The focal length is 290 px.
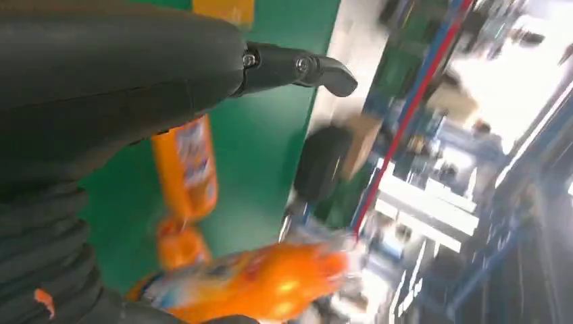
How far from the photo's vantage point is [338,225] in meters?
3.454

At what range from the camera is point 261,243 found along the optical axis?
105.3cm
